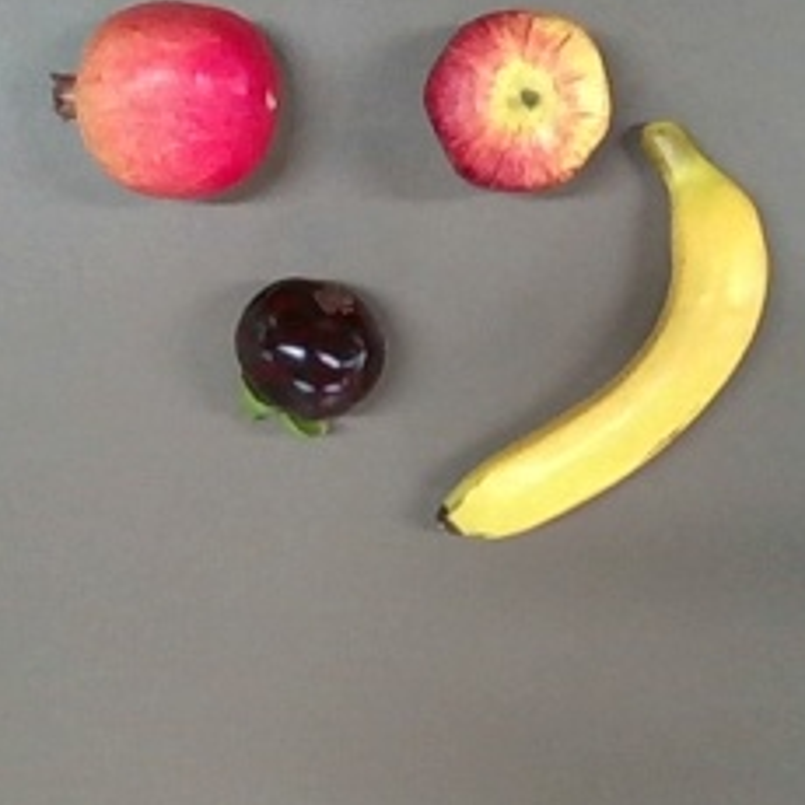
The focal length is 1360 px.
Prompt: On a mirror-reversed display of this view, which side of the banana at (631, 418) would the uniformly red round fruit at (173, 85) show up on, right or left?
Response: right

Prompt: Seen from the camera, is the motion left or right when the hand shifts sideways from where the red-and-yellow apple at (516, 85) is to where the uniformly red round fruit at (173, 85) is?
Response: left

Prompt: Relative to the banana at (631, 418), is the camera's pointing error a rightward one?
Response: no

